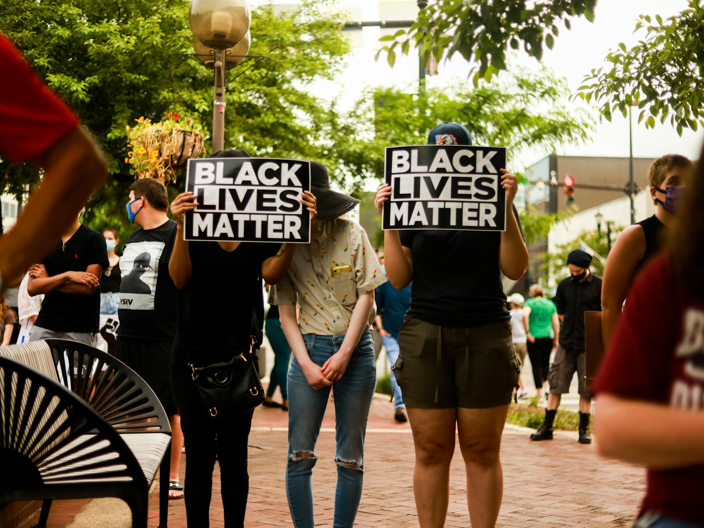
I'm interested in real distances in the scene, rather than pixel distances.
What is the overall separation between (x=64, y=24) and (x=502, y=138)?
426 inches

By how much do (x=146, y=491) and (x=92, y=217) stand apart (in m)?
17.4

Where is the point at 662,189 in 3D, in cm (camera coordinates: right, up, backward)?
(136, 33, -376)

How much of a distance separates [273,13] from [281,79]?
2.16 metres

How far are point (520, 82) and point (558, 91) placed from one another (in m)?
1.08

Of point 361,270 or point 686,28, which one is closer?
point 361,270

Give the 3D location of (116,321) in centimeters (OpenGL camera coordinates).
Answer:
(-230, -56, -837)

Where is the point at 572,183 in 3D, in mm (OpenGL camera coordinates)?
(7722, 2811, -30165)

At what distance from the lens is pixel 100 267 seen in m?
5.99

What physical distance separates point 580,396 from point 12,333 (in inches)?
261

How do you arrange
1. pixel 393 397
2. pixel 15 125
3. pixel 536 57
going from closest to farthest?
pixel 15 125, pixel 536 57, pixel 393 397

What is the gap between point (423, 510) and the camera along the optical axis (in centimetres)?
397

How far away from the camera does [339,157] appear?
2183cm

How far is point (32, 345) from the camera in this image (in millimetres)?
4333

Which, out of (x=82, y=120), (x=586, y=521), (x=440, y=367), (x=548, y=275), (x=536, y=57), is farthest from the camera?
(x=548, y=275)

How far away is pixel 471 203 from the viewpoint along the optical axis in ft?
13.0

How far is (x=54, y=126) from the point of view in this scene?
171 centimetres

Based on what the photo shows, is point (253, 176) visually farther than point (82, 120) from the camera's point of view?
No

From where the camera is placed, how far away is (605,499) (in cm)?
615

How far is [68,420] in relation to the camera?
3.20 metres

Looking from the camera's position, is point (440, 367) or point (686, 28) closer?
point (440, 367)

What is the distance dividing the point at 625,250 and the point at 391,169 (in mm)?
1181

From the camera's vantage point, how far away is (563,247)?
56644 millimetres
